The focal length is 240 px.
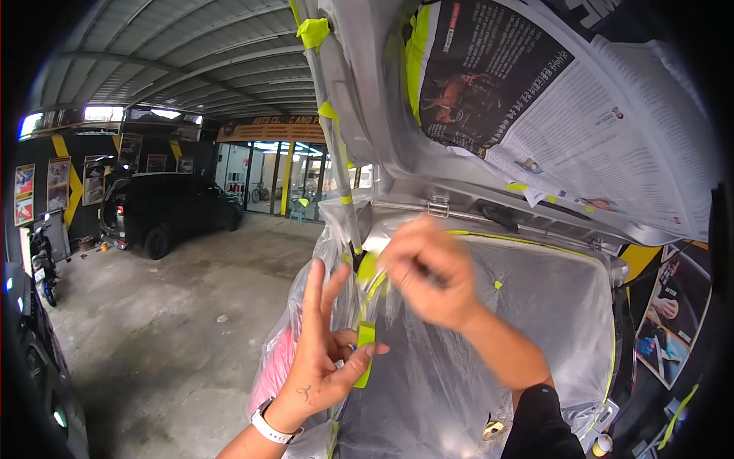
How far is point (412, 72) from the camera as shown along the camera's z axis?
0.844 feet

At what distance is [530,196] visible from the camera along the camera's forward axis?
46.2cm

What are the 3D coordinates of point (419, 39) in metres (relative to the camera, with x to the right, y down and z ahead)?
(0.062, -0.241, 0.197)

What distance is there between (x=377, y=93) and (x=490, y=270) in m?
0.54

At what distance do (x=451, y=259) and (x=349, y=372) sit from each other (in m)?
0.15

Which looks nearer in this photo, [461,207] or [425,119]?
[425,119]

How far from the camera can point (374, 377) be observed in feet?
1.75

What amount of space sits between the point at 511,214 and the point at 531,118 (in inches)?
16.90

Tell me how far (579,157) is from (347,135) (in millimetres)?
378

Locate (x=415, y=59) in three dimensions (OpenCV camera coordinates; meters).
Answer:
(0.062, -0.238, 0.234)

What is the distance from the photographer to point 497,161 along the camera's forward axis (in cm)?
40.3

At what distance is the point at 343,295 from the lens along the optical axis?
518 millimetres

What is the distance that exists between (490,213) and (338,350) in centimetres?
55.5

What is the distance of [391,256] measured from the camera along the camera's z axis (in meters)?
0.21

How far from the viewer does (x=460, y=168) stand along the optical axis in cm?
43.8

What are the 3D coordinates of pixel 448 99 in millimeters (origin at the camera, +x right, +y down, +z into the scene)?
(127, -221, 302)

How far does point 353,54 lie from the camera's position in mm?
175

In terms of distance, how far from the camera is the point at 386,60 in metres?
0.19

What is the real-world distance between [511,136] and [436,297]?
0.981 ft
